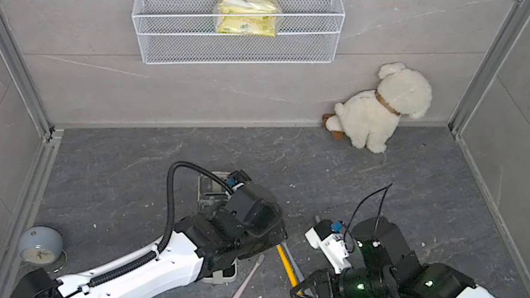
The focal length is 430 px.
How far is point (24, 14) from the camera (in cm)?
100.3
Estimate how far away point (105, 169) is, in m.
1.142
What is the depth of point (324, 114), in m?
1.231
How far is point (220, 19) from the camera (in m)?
0.895
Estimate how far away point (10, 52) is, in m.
1.048
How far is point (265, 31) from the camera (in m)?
0.877
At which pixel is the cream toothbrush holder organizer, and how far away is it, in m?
(216, 191), 1.080 m
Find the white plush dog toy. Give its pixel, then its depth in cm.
(368, 119), 111.5 cm
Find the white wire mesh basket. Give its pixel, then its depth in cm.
(310, 26), 90.7 cm
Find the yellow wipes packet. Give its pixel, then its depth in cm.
(251, 13), 89.2 cm
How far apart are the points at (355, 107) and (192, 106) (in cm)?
44.7
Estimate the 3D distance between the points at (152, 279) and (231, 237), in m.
0.149
